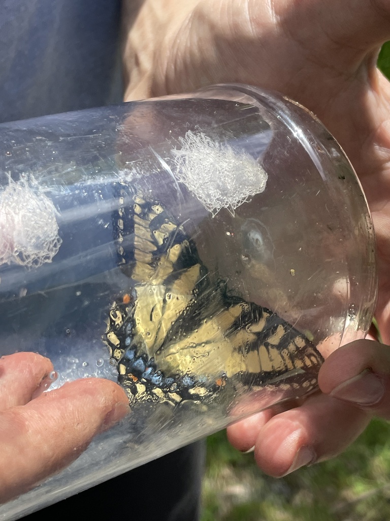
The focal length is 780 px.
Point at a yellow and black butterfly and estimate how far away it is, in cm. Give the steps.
Location: (192, 322)
Opposite edges: (115, 225), (307, 391)
Size in pixels = √((307 − 115)² + (391 − 225)²) = 254 px
Real size ≈ 7.8 cm
Depth = focal length × real size ÷ size in pixels = 780 × 7.8 ÷ 254 = 24.0 cm
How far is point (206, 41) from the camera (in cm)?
32.7
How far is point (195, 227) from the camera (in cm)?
24.3
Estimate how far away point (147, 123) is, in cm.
25.9
